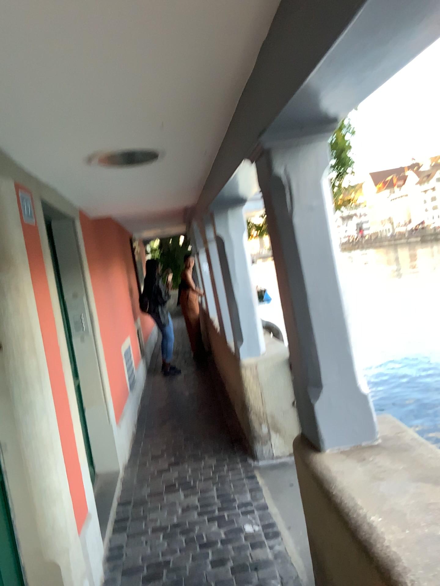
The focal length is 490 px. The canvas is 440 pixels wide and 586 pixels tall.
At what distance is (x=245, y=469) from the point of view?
11.2 feet

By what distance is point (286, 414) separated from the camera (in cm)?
357

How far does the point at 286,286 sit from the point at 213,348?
2.89 metres

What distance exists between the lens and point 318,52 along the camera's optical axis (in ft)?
3.46

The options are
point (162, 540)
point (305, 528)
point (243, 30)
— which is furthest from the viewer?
point (162, 540)

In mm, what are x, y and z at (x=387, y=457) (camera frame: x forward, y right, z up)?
(1581, 547, -557)

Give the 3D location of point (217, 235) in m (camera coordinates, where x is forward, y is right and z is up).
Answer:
(3.61, -0.01, 0.38)

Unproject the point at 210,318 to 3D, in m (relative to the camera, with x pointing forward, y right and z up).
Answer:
(4.48, -0.07, -0.29)

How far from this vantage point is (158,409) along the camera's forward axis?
4.95 metres

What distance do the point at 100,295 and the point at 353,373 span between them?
9.43ft

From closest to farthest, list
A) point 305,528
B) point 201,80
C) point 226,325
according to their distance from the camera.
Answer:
point 201,80 → point 305,528 → point 226,325

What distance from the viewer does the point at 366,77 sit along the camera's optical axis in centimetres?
128

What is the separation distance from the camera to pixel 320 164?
172 centimetres

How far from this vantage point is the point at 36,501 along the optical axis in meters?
1.98

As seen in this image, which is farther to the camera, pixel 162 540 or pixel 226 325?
pixel 226 325

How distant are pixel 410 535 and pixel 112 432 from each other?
292cm

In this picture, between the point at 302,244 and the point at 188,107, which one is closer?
the point at 302,244

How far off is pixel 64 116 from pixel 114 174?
1.05 metres

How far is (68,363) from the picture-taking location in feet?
8.03

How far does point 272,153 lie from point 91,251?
2.58 metres

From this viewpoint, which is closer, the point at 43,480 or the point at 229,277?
the point at 43,480

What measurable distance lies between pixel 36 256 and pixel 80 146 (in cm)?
53

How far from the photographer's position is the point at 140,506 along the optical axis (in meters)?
3.08
